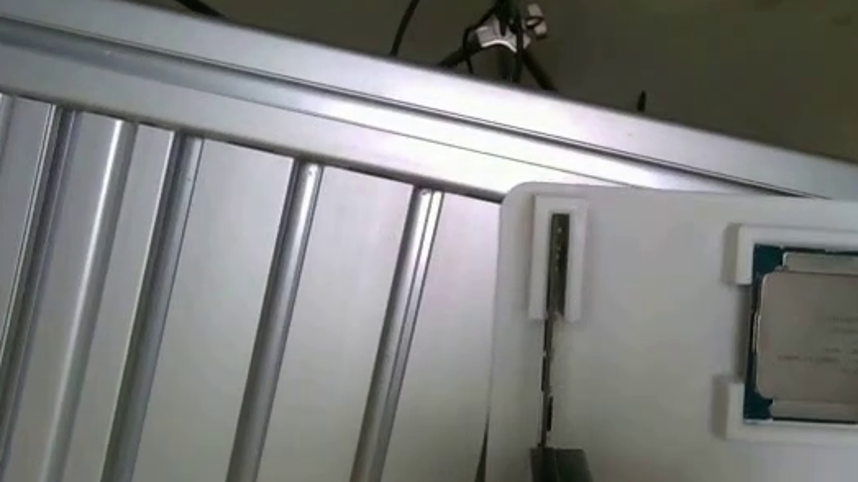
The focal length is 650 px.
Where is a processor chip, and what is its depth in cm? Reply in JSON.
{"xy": [826, 307], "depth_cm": 18.9}
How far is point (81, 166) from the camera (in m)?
0.20
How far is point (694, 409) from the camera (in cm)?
20.1
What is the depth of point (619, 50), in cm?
105.5
